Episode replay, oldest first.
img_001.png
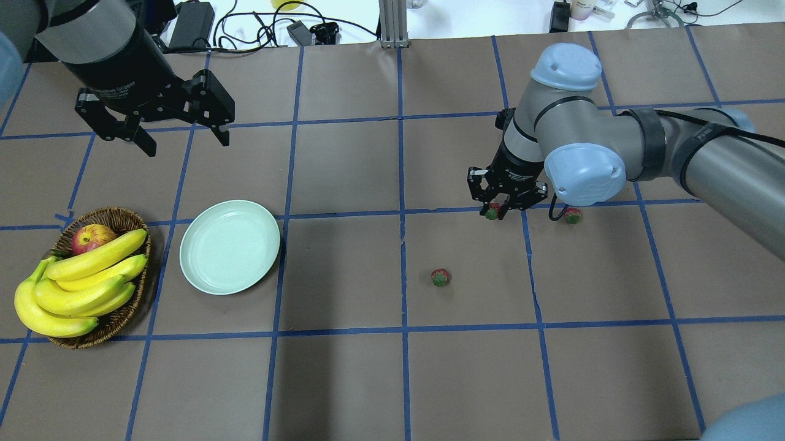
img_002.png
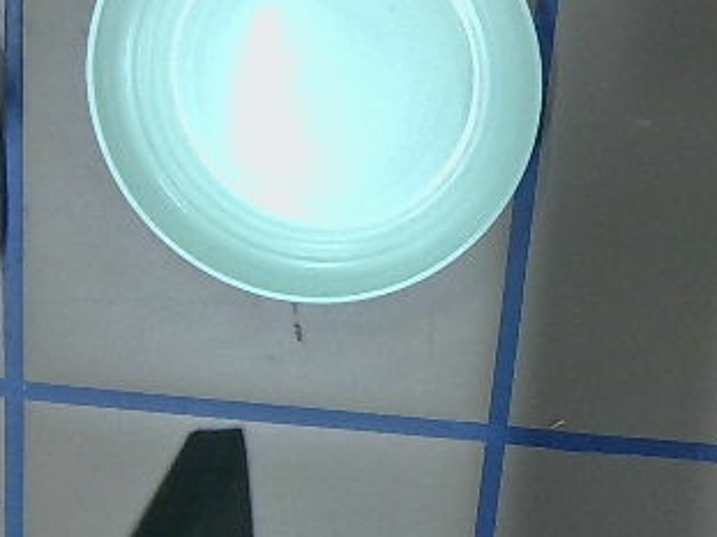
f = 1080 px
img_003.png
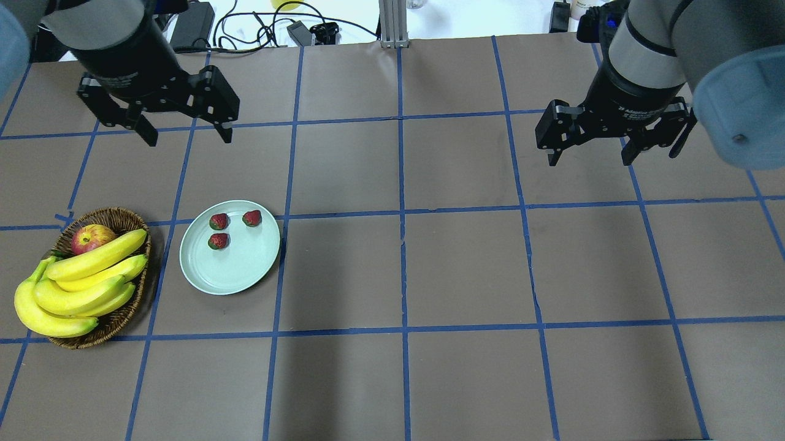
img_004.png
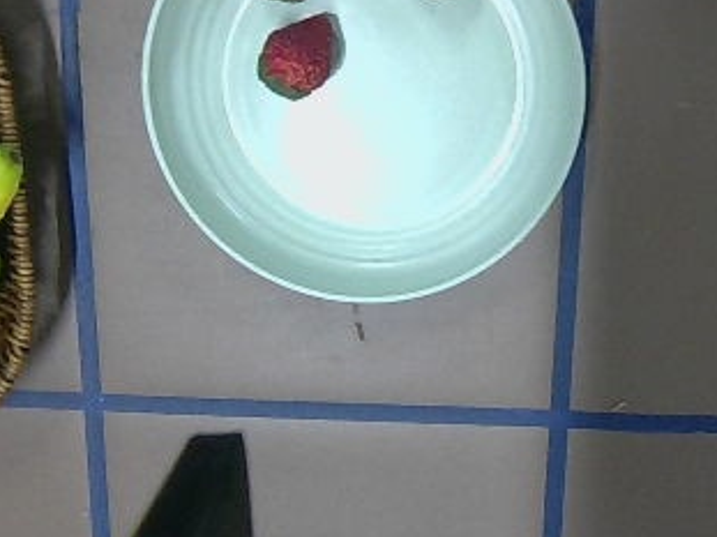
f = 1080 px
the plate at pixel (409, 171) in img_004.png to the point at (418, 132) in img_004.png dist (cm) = 2
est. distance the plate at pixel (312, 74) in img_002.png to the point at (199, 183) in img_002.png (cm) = 7
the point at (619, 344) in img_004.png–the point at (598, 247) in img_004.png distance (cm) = 5
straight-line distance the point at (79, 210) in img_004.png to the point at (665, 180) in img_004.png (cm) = 28
